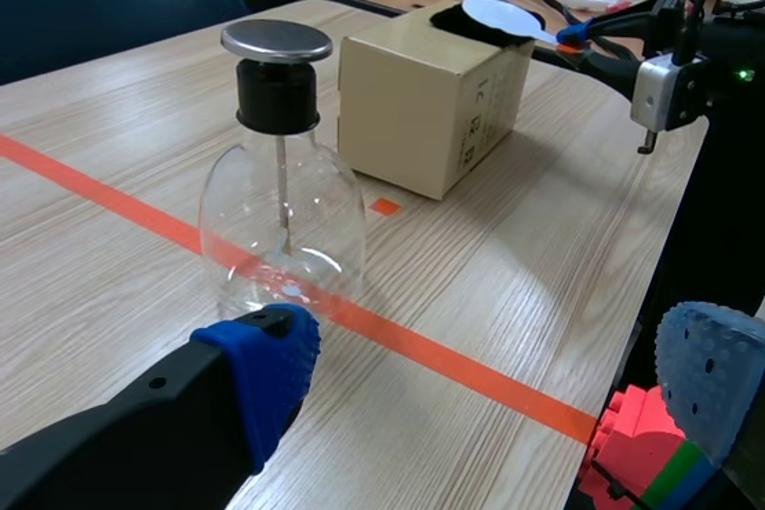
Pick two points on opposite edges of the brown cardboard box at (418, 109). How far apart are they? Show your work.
Physical span ≈ 12.5 cm
Edge pixels: (391, 183), (447, 31)
Span in pixels = sqrt((447 - 391)^2 + (183 - 31)^2) = 162 px
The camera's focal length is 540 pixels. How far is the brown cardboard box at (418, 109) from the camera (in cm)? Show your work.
Depth = focal length * physical span / span in pixels = 540 * 12.5 / 162 = 41.7 cm
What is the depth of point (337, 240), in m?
0.302
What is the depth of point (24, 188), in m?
0.395
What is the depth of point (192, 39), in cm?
63.8
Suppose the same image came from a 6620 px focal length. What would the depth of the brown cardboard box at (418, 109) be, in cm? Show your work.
Depth = focal length * physical span / span in pixels = 6620 * 12.5 / 162 = 510.8 cm
